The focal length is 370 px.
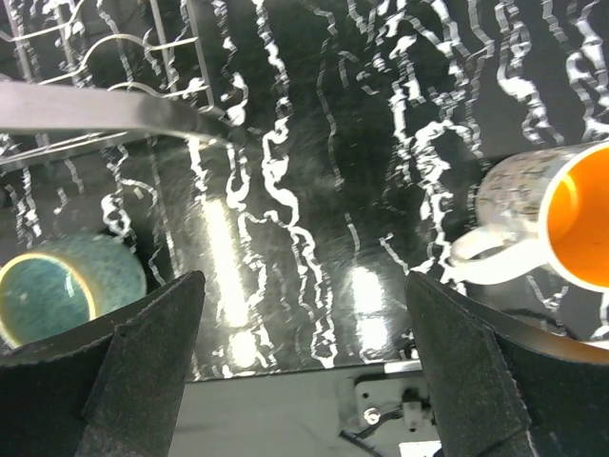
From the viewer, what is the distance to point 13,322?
0.31 metres

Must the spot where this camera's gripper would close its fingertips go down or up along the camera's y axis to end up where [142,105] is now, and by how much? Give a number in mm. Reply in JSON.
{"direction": "up", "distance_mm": 87}

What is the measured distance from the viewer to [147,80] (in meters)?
0.35

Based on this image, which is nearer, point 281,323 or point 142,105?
point 142,105

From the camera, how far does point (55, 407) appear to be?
0.06 meters

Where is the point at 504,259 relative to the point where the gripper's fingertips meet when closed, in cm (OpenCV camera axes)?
(12.4, -0.3, 8.2)

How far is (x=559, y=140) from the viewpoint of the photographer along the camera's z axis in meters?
0.31

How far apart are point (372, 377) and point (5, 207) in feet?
1.35

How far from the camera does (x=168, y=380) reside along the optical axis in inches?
4.42

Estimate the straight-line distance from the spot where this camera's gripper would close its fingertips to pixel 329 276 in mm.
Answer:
207

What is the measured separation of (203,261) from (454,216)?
240 millimetres

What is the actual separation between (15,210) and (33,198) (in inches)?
1.01

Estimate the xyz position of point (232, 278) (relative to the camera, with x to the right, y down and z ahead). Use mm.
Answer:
(-74, 45, 365)

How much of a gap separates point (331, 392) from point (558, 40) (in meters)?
0.37

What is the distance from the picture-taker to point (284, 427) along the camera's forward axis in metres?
0.38

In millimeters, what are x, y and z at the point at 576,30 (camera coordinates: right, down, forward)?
(219, -165, 301)

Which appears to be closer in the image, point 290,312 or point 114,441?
point 114,441

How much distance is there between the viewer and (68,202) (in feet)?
1.22

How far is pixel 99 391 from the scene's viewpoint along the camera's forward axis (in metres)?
0.08

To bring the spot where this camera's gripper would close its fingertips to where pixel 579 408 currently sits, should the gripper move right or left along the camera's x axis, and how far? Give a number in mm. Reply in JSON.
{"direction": "right", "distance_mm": 43}

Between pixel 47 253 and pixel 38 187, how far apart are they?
0.411 feet

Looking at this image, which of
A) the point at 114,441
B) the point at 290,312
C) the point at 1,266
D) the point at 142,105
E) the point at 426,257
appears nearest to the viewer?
the point at 114,441

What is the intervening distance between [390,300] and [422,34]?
236 millimetres

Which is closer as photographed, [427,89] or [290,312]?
[427,89]

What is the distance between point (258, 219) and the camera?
35.4 cm

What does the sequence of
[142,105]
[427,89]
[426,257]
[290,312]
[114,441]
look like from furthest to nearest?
[290,312]
[426,257]
[427,89]
[142,105]
[114,441]

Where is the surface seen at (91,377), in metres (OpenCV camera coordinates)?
(-0.043, 0.029, 0.073)
